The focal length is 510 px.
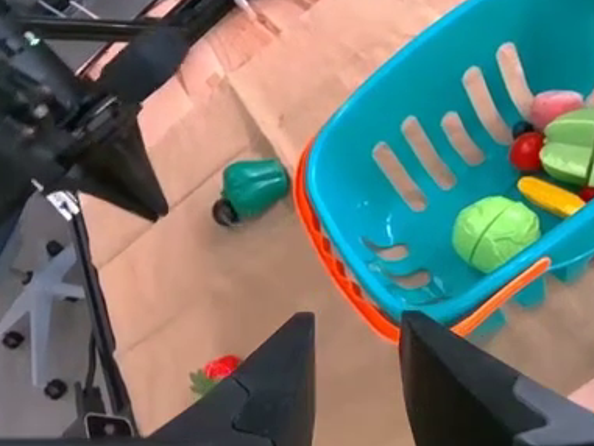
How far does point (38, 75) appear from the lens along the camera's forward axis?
26.8cm

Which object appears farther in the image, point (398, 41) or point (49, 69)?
point (398, 41)

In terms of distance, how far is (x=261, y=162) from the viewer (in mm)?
451

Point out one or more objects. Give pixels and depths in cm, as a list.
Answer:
- tupperware [540, 167]: 33.5 cm

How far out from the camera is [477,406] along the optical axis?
6.5cm

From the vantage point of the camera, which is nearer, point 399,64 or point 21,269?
point 399,64

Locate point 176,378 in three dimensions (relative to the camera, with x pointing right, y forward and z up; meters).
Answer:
(-0.100, 0.423, -0.130)

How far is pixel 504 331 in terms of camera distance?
1.007 feet

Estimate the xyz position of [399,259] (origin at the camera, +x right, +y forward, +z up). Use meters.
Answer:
(0.075, 0.364, -0.027)

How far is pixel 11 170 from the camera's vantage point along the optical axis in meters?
0.28

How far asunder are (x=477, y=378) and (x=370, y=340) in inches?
11.34

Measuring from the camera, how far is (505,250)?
0.29 m

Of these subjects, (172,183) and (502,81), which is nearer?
(502,81)

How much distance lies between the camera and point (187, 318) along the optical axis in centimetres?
44.8

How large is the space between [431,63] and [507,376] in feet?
0.95

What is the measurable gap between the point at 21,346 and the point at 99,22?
1802 millimetres

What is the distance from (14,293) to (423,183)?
2.24 m

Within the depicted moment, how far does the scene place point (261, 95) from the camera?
0.55 m
